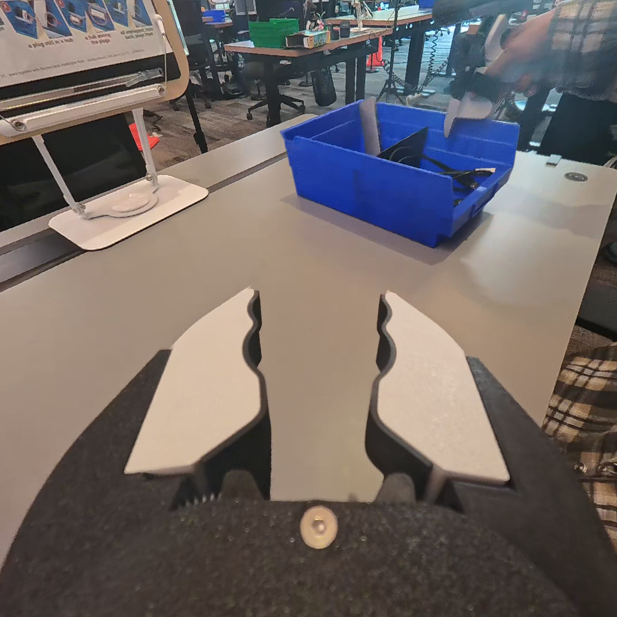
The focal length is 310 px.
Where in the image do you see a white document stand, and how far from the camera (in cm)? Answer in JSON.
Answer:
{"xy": [131, 212], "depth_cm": 52.8}

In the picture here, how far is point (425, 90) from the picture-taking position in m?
3.800

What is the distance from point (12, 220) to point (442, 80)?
5067mm

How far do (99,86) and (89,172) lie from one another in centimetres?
89.9

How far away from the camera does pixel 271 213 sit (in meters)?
0.513

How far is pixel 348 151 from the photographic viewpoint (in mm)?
408

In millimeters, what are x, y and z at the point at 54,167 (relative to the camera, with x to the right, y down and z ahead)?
(-351, -196, 451)

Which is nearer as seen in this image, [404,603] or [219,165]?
[404,603]

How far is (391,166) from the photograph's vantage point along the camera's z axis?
378mm

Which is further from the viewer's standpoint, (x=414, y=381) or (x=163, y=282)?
(x=163, y=282)

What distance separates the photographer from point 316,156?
452 mm

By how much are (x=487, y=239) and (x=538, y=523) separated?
447 millimetres

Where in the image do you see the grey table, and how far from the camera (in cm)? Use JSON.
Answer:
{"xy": [233, 267], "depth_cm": 41.6}

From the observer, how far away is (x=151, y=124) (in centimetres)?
355.6

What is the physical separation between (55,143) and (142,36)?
0.830 metres

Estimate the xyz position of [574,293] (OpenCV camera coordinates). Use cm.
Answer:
(30.6, -1.7, 33.6)

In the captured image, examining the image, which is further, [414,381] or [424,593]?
[414,381]

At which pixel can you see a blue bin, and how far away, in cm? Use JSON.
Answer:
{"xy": [372, 188], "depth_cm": 41.8}

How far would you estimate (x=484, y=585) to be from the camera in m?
0.041

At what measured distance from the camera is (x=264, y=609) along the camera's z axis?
4.0 centimetres
